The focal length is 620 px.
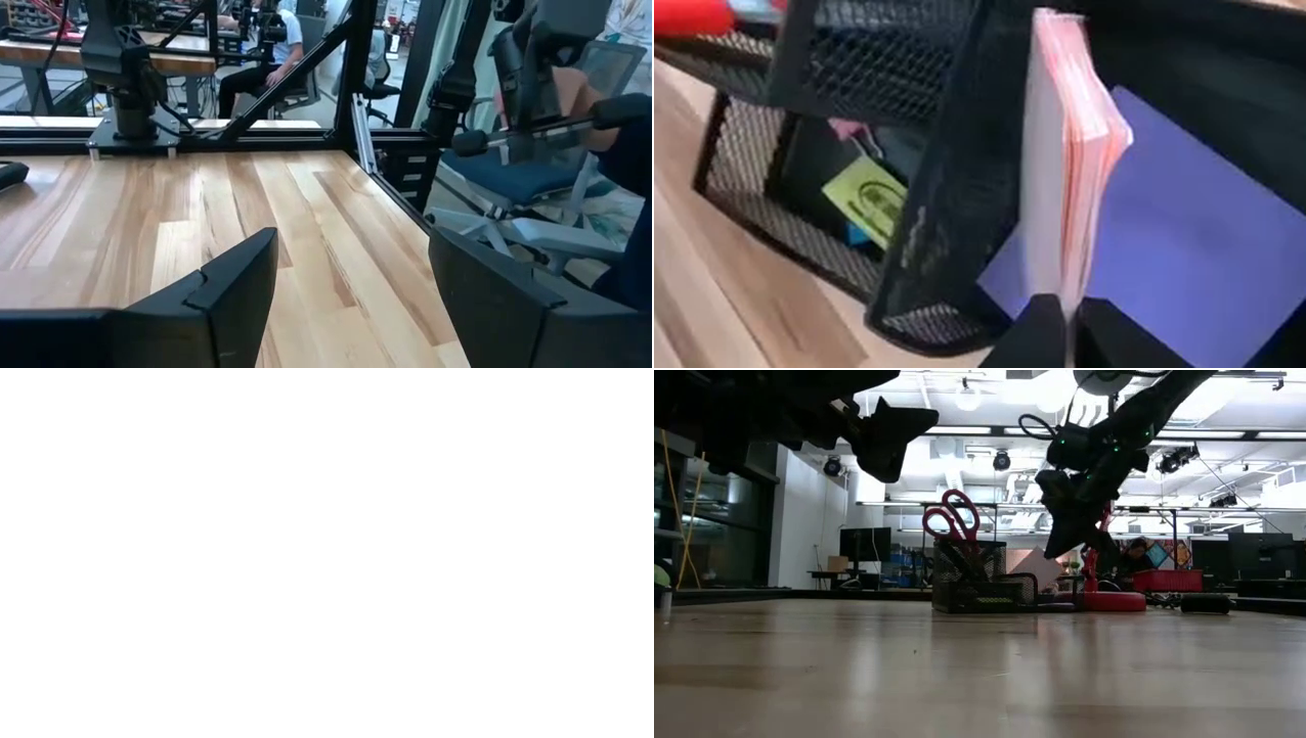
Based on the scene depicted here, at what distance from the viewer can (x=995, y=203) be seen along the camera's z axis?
0.593 ft

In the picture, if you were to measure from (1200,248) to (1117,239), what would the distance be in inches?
0.92

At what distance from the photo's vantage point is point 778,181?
248 mm

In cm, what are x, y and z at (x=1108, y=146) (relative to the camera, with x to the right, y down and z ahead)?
(2.3, -0.7, 10.8)

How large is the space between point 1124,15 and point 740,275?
0.637 feet

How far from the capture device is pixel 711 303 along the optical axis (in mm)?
277

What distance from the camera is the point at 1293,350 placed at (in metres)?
0.151

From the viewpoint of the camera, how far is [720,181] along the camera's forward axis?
23.4cm

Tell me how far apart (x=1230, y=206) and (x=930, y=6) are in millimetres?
93

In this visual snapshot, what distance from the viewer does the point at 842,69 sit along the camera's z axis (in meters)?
0.143

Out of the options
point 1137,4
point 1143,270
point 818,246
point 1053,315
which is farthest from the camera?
point 818,246

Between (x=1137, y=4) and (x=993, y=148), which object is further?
(x=993, y=148)

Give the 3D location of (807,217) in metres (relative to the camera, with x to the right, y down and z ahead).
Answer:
(-0.066, 0.013, 0.239)

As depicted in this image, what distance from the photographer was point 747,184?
9.52 inches

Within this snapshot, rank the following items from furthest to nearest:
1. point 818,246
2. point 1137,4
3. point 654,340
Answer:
point 654,340
point 818,246
point 1137,4

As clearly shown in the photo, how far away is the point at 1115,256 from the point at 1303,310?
51 mm

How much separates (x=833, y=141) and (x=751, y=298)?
0.081 m

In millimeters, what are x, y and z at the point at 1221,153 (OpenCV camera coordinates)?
(65, -8, 163)

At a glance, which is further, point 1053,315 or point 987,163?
point 987,163

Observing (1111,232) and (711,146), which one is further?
(711,146)

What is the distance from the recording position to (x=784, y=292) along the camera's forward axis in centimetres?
25.4

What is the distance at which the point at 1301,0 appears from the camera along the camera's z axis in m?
0.158

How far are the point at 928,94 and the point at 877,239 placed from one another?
0.068 meters
